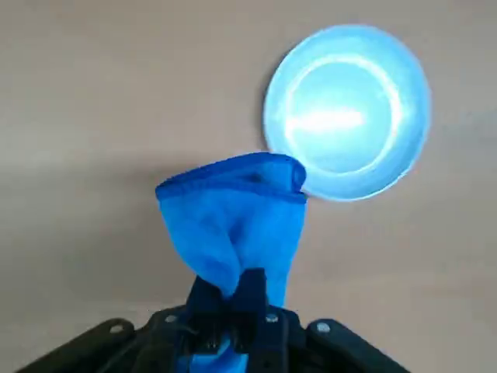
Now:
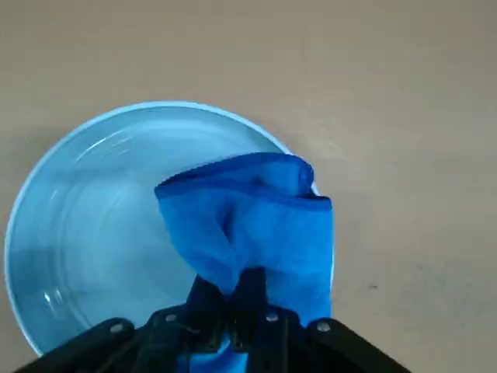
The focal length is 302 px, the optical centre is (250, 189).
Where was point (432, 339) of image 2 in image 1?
[481, 157]
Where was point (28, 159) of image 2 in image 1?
[258, 71]
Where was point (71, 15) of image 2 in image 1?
out of view
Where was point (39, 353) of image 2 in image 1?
hidden
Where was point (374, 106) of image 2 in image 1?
[440, 21]
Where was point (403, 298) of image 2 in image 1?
[464, 133]
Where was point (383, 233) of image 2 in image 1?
[450, 96]
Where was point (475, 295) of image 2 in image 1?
out of view
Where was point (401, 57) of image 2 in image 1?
out of view
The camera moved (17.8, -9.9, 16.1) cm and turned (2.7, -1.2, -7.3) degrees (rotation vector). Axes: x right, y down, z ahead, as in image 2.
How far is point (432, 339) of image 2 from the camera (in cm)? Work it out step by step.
In image 1: (481, 157)
Lens distortion: small
Without the rotation = (481, 157) rotated by (-2.7, 1.2, 7.3) degrees = (492, 201)
Parallax in y = 201 - 339 = -138 px
Pixels from centre = 201 - 189 = 12 px
Depth = (focal length * move down - pixels from centre * move ahead) / parallax = (302 * (-9.9) - 12 * 16.1) / (-138) = (-2989.8 - 193.2) / (-138) = -3183 / (-138) = 23.1 cm
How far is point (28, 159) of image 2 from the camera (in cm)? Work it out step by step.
In image 1: (258, 71)
Lens distortion: small
Without the rotation = (258, 71) rotated by (-2.7, 1.2, 7.3) degrees = (278, 89)
Parallax in x = 278 - 28 = 250 px
Pixels from centre = 278 - 250 = 28 px
Depth = (focal length * move right - pixels from centre * move ahead) / parallax = (302 * 17.8 - 28 * 16.1) / 250 = (5375.6 - 450.8) / 250 = 4924.8 / 250 = 19.7 cm
